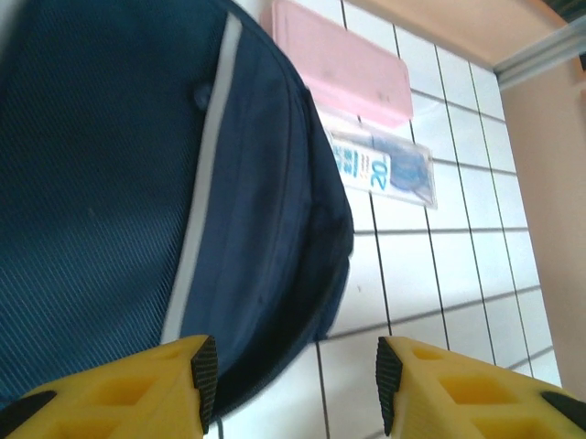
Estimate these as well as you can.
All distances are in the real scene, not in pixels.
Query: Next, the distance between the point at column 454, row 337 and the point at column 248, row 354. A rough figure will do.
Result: 323 millimetres.
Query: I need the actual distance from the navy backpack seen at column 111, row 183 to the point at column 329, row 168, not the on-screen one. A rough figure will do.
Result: 161 millimetres.
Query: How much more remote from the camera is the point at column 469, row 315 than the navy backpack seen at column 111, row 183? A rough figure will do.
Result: 296 millimetres.
